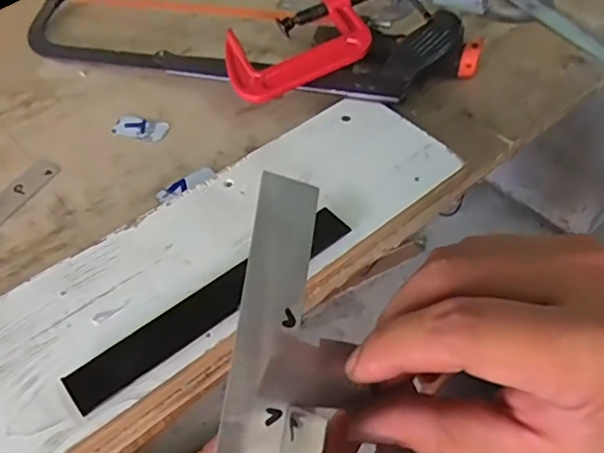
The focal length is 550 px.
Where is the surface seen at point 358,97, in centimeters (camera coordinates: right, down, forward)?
(4.7, -10.7, 46.4)

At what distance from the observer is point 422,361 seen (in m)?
0.163

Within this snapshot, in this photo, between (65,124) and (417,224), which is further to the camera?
(65,124)

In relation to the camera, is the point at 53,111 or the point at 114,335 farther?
the point at 53,111

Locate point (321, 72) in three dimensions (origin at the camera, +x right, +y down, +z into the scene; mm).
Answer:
(17, -132, 480)

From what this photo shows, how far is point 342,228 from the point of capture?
0.373 meters

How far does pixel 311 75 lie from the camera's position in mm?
479

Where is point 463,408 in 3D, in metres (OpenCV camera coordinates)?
(0.053, 0.060, 0.180)

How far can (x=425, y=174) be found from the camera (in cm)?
41.0

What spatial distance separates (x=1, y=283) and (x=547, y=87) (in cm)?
46.9

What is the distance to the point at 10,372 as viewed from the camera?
32.0cm

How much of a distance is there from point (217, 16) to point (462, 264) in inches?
18.69

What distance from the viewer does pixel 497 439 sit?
0.175m

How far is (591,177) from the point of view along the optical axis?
1159 mm

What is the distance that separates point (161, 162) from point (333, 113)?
0.480 ft

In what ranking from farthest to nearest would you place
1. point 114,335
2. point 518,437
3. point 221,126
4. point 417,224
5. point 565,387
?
1. point 221,126
2. point 417,224
3. point 114,335
4. point 518,437
5. point 565,387

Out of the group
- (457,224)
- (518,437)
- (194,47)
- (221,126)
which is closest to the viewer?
(518,437)

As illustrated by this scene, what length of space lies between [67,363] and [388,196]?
23.5cm

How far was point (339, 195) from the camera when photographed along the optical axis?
39.7 cm

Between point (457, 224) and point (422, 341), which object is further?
point (457, 224)

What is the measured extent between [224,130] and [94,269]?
0.561 ft

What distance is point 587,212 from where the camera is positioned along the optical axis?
48.34 inches

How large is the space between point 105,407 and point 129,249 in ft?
0.364
